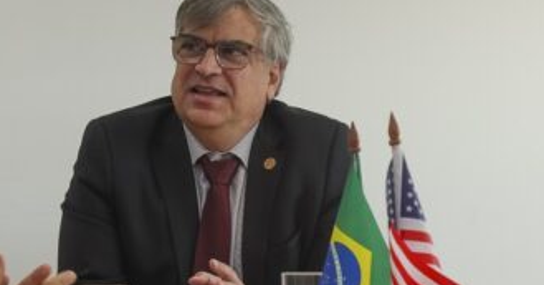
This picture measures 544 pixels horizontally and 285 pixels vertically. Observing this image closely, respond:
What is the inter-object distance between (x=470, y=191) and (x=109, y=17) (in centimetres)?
145

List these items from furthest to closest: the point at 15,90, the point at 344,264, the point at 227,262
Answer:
the point at 15,90, the point at 227,262, the point at 344,264

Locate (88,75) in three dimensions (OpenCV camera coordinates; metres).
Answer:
(-0.63, -0.23, 4.68)

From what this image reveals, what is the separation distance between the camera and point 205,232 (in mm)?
3882

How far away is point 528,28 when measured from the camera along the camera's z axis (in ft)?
16.5

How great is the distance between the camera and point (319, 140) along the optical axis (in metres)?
4.07

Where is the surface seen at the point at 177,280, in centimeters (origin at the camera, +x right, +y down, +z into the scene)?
(-27, 39, 385)

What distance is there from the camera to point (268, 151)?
4016 millimetres

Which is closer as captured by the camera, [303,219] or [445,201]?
[303,219]

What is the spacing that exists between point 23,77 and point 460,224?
166cm

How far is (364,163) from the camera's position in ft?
16.1

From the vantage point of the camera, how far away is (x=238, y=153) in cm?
401

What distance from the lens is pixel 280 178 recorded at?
156 inches

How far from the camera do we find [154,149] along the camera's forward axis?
13.1 ft

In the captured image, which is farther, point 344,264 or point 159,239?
point 159,239

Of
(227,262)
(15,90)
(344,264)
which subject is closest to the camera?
(344,264)

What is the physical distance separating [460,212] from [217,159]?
53.0 inches

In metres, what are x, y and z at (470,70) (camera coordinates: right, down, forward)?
(0.73, -0.26, 4.99)

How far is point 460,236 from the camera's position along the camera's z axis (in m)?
5.01

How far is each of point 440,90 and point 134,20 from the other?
1139 mm

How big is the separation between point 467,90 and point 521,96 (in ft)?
0.70

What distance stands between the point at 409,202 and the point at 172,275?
1.67 meters

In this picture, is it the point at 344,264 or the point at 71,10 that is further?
the point at 71,10
